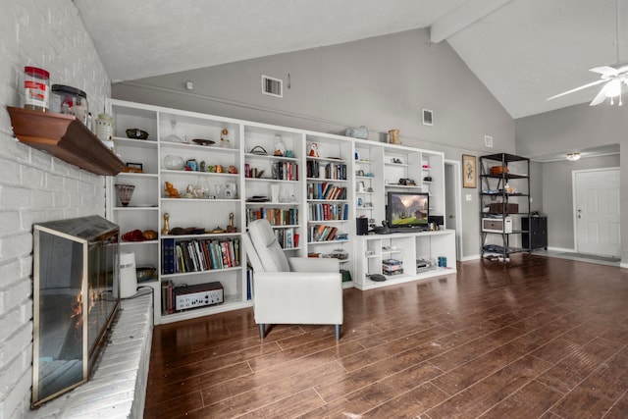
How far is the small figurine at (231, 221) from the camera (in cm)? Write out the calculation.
Endpoints: (230, 212), (232, 232)
True size ~ 23.0 cm
Size in the image = sqrt((232 - 230)**2 + (232 - 212)**2) = 20 px
Focal length ~ 280 px
Distance = focal length * true size / size in the image = 280 * 23.0 / 20 = 322.0 cm
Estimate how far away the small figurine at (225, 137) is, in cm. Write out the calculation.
Endpoints: (225, 128), (225, 147)
True size ~ 22.5 cm
Size in the image = 147 - 128 = 19 px
Distance = focal length * true size / size in the image = 280 * 22.5 / 19 = 331.6 cm
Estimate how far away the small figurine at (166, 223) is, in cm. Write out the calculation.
Endpoints: (166, 212), (165, 235)
True size ~ 22.7 cm
Size in the image = sqrt((166 - 165)**2 + (235 - 212)**2) = 23 px
Distance = focal length * true size / size in the image = 280 * 22.7 / 23 = 276.3 cm
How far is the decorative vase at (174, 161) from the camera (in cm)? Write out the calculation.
Endpoints: (163, 162), (185, 162)
True size ~ 23.0 cm
Size in the image = 185 - 163 = 22 px
Distance = focal length * true size / size in the image = 280 * 23.0 / 22 = 292.7 cm
